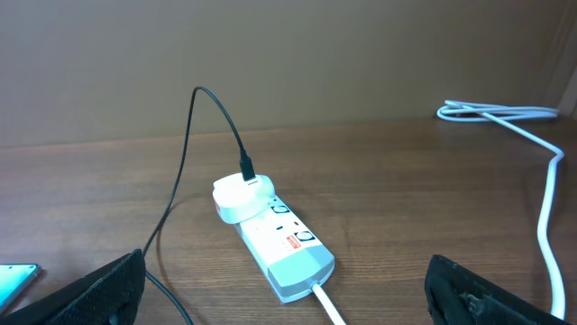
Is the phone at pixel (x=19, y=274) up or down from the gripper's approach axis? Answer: down
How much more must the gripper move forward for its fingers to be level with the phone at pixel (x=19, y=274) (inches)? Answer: 6.3 inches
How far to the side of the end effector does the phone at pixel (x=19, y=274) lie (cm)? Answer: 28.9 centimetres to the left
